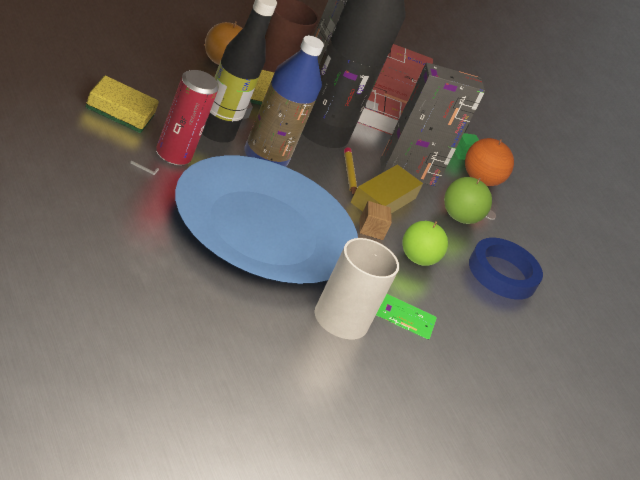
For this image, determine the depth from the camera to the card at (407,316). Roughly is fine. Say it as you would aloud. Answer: two hundred three centimetres
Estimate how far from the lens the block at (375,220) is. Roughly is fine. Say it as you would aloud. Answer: two hundred twelve centimetres
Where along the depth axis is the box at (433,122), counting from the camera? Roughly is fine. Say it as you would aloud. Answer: two hundred twenty-three centimetres
